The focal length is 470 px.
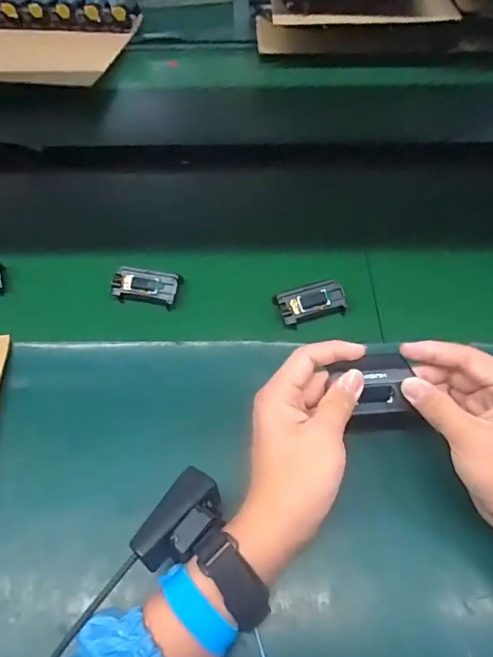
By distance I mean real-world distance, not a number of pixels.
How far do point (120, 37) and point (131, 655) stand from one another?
3.133ft

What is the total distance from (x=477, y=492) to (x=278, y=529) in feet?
0.476

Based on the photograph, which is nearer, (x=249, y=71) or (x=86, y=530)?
(x=86, y=530)

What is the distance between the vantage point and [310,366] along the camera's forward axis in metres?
0.350

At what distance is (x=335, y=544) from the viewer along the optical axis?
1.230 ft

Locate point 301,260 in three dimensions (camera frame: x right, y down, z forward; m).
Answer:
(0.070, -0.086, 0.602)

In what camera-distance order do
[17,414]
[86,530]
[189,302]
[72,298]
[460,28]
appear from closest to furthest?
[86,530], [17,414], [72,298], [189,302], [460,28]

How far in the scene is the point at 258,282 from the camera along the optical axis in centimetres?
60.6

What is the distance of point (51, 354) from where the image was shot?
0.451 metres

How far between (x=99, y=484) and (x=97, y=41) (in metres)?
0.812

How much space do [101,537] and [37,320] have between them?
0.784ft

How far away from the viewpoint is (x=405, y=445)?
1.353 ft

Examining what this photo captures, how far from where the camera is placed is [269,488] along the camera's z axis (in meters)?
0.313

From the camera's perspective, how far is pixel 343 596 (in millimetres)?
354

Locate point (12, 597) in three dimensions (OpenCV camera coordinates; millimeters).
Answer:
(-180, 206, 345)

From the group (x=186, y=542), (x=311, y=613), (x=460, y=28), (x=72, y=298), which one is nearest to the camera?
(x=186, y=542)

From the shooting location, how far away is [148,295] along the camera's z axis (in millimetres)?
496

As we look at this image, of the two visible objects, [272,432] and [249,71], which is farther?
[249,71]

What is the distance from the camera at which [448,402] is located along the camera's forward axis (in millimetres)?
346

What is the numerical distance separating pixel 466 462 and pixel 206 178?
610 millimetres

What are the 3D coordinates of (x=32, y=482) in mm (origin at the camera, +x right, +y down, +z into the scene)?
(-188, 136, 399)

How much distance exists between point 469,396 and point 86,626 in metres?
0.322

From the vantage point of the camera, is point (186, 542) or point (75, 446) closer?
point (186, 542)
